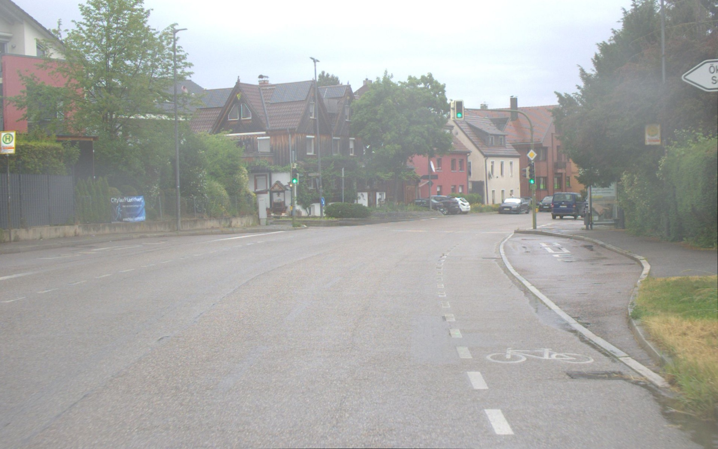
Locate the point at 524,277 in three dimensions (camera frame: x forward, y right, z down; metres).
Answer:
(25.58, 3.36, 1.14)

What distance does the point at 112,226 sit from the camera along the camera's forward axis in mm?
46875

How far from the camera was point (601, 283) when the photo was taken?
75.7ft

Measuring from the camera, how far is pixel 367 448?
26.3 ft

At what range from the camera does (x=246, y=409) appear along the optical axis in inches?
377

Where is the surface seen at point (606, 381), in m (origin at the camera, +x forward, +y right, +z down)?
(11.11, 2.17, 1.39)

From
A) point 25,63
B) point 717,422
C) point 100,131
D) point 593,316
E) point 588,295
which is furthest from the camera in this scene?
point 25,63

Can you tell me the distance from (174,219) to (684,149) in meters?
23.8

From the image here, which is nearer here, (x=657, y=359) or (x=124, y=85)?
(x=657, y=359)

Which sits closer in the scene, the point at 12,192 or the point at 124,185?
the point at 12,192

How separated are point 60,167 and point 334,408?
3396cm

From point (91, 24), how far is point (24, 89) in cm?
654

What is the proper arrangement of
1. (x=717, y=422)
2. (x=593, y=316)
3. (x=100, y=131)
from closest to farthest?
(x=717, y=422) → (x=593, y=316) → (x=100, y=131)

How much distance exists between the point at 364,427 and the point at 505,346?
202 inches

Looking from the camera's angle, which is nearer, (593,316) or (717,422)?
(717,422)

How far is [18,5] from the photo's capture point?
63266mm

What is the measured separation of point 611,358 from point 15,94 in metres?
54.4

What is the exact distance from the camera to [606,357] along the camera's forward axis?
12.9 m

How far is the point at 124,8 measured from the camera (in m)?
52.8

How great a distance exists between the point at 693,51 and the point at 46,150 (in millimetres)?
20215

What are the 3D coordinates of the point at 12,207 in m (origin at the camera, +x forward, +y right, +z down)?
(37.90, -10.19, -0.35)

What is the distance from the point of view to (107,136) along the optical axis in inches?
1974

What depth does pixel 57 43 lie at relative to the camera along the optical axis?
53861 millimetres
